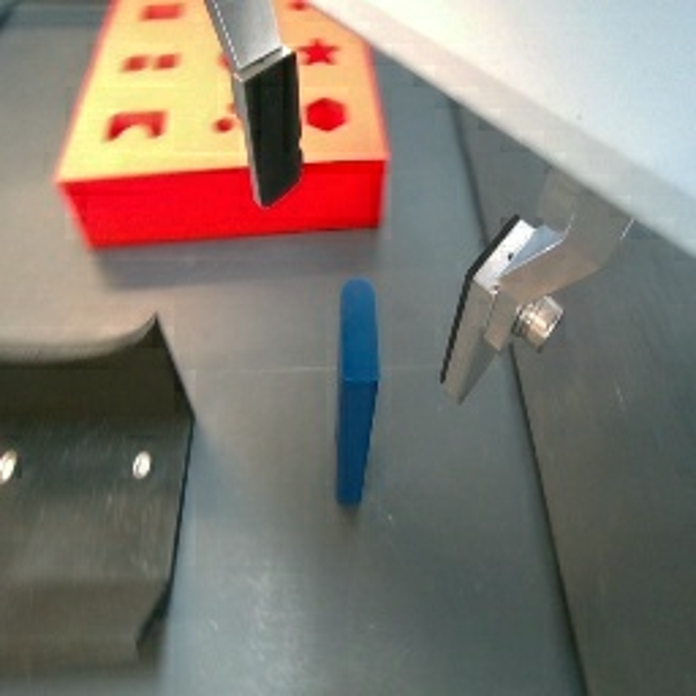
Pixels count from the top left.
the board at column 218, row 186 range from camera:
0.302 m
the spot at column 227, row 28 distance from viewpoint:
0.119 m
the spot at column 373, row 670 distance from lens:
0.207 m
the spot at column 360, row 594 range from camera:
0.222 m
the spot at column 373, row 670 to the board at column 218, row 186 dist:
0.249 m
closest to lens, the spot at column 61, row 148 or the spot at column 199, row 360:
the spot at column 199, row 360
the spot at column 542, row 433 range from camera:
0.251 m
